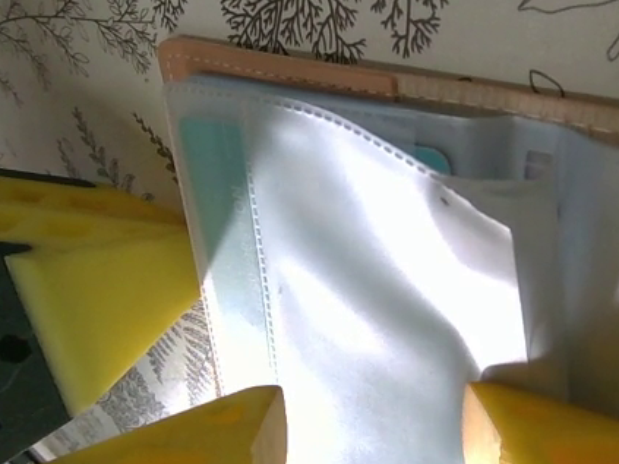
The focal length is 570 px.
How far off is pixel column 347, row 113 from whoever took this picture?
about 3.4 in
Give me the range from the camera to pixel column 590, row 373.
about 3.1 in
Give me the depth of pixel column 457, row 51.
about 3.0 in
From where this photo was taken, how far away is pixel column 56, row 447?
about 13.0 in
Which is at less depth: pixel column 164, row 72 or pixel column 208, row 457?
pixel column 208, row 457
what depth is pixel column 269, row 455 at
about 3.3 in
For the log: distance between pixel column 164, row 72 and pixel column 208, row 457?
about 3.2 in
